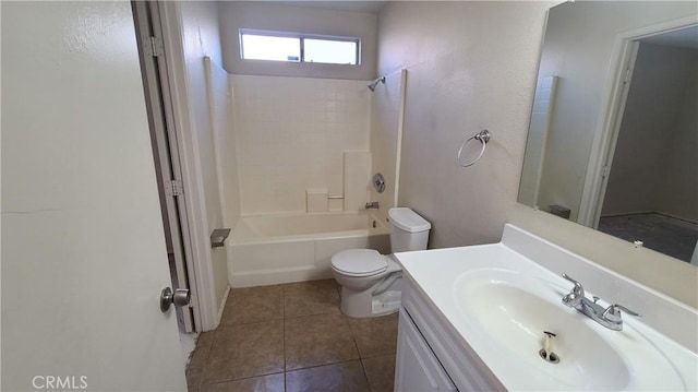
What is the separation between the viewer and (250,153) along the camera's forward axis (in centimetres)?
287

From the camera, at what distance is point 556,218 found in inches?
42.3

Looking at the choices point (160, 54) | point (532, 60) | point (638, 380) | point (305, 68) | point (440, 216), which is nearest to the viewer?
point (638, 380)

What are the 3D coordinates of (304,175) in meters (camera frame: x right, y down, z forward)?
(-0.47, -0.22, 3.07)

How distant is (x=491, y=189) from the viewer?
138 cm

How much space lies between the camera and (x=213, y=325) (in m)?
1.87

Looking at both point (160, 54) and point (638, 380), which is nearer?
point (638, 380)

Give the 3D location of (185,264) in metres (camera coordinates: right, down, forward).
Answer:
(-0.96, 0.41, 1.70)

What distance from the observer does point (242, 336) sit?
1.81m

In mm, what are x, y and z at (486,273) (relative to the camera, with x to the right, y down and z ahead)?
(494, 277, 1027)

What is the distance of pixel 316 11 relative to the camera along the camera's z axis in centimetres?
271

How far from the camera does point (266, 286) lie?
2.36m

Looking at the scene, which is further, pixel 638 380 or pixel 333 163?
pixel 333 163

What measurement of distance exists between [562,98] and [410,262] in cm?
80

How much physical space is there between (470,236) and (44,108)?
5.28 ft

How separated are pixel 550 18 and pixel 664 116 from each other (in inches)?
20.5

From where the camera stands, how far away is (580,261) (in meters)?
0.96

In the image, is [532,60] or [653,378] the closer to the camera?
[653,378]

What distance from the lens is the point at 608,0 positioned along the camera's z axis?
900mm

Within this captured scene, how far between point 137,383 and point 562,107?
4.88ft

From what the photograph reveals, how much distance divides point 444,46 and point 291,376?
2.05 meters

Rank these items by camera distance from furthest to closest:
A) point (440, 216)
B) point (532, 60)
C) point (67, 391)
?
point (440, 216) → point (532, 60) → point (67, 391)

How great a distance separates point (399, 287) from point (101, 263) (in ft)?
6.06
